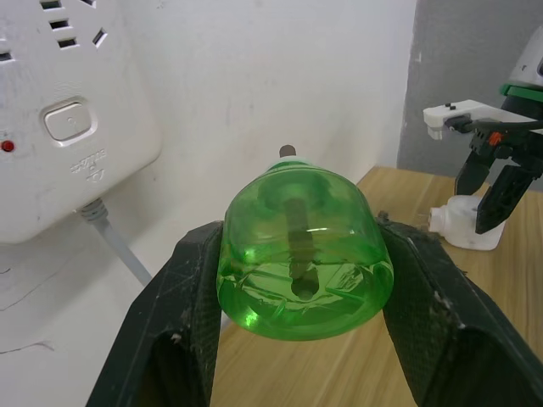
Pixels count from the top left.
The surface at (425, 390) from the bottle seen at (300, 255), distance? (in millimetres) 37
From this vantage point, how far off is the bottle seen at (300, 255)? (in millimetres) 72
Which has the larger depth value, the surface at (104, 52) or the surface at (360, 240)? surface at (104, 52)
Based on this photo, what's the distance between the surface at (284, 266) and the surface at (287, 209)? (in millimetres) 14
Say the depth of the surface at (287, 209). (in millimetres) 80
